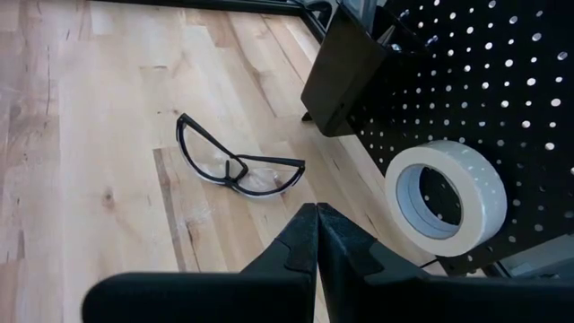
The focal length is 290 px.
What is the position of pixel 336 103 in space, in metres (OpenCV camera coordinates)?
(0.056, -0.069, 0.340)

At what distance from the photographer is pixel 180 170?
339mm

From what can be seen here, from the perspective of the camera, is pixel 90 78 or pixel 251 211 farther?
pixel 90 78

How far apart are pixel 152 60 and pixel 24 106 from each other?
0.557ft

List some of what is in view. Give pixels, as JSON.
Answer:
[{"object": "white tape roll", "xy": [446, 198]}]

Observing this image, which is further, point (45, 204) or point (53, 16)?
point (53, 16)

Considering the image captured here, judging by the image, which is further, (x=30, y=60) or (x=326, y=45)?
(x=30, y=60)

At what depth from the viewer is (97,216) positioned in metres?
0.283

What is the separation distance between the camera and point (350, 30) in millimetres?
296

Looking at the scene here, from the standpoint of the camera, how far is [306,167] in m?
0.399

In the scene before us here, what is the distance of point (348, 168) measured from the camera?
1.383 feet

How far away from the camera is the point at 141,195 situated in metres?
0.308

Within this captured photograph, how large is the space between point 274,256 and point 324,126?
1.045 ft

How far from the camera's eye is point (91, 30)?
1.422ft

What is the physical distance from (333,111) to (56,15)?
441mm

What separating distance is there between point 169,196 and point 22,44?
11.90 inches

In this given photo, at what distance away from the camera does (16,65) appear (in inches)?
14.15

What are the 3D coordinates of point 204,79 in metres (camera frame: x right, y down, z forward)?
(-0.130, -0.127, 0.443)
